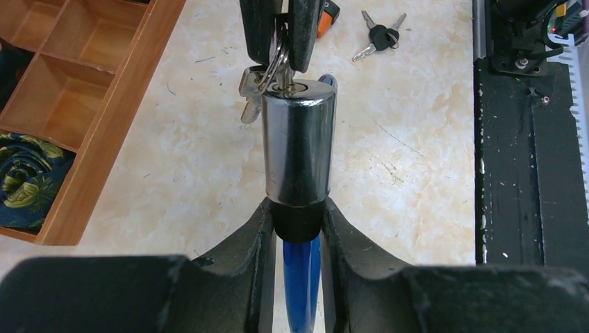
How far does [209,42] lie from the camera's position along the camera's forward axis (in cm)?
36.7

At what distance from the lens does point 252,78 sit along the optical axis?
91 millimetres

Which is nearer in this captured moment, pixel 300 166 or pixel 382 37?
pixel 300 166

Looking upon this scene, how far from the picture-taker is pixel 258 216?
0.118 metres

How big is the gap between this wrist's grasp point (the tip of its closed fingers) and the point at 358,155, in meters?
0.203

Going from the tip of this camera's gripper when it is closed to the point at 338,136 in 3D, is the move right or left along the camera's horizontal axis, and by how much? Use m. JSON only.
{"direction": "right", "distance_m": 0.045}

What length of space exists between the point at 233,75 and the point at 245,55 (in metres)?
0.032

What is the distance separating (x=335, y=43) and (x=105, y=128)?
10.91 inches

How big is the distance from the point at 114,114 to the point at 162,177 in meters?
0.079

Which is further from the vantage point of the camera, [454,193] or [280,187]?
[454,193]

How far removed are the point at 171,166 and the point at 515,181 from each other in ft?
1.264

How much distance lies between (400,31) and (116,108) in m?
0.347

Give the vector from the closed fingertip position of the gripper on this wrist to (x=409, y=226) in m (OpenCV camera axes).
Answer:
(0.118, 0.045, 0.172)

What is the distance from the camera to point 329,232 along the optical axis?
105mm

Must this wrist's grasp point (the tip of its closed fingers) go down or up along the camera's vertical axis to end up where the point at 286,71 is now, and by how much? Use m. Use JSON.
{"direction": "up", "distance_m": 0.048}

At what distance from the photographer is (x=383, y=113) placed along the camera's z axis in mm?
354

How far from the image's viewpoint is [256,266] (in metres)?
0.078

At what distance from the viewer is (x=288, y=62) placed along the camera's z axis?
0.088m

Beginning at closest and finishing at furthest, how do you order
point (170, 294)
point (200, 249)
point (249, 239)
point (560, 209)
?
point (170, 294) → point (249, 239) → point (200, 249) → point (560, 209)

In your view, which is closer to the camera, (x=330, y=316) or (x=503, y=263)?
(x=330, y=316)

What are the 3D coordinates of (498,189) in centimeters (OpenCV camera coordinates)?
(22.4, 2.5, 33.5)

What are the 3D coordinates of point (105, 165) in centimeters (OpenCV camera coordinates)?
(-20.2, -0.1, 31.0)

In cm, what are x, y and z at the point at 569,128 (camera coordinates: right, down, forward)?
(32.3, -4.5, 35.4)

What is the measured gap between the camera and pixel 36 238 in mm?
253

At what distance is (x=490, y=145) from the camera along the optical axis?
1.142ft

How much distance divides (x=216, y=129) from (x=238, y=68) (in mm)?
82

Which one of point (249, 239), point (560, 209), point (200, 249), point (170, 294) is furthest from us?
point (560, 209)
